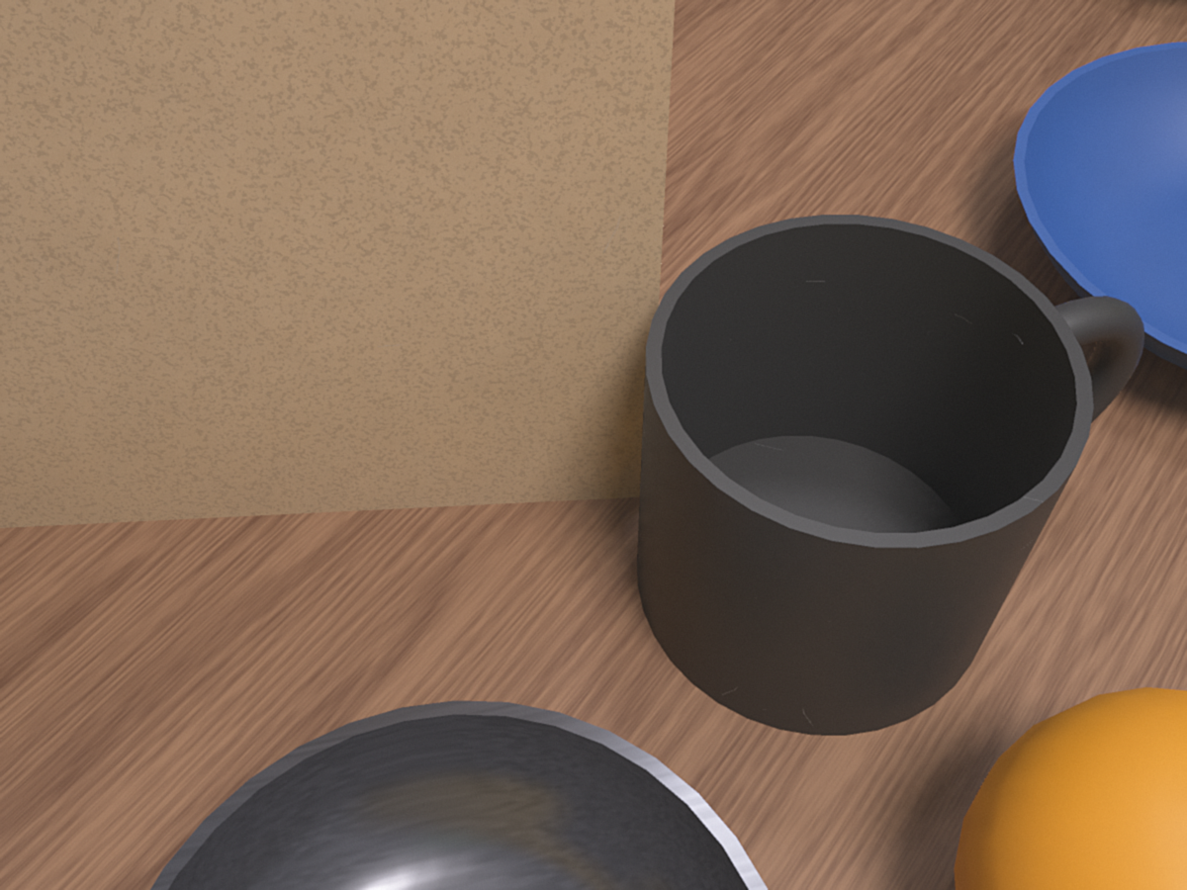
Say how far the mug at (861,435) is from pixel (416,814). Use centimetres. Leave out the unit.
14.6

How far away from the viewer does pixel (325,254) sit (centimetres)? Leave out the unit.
23.4

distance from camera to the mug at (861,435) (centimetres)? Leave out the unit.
30.8

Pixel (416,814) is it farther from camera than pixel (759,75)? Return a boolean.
False

